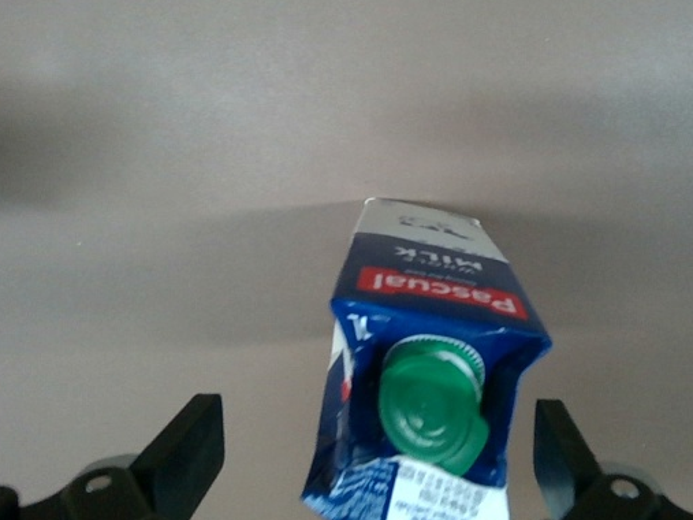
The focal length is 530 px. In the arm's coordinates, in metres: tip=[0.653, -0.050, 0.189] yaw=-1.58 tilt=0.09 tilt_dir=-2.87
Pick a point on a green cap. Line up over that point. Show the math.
Green cap: pixel (433, 423)
Where the gripper would land: (379, 428)
Error right in the image ≈ 0.016 m
Error up in the image ≈ 0.008 m
Image right, in the arm's axes = (cos(yaw), sin(yaw)) = (cos(-1.58), sin(-1.58)) = (-0.009, -1.000)
Image up, in the arm's axes = (-sin(yaw), cos(yaw)) = (1.000, -0.009)
Move = error right × image right + error up × image up = 0.016 × (-0.009, -1.000) + 0.008 × (1.000, -0.009) = (0.008, -0.016) m
Goal = tip + move = (0.653, -0.050) + (0.008, -0.016) = (0.661, -0.066) m
Distance to move = √(0.008² + (-0.016)²) = 0.018 m
Lined up before the move (within 0.02 m)? 0.018 < 0.02, so yes
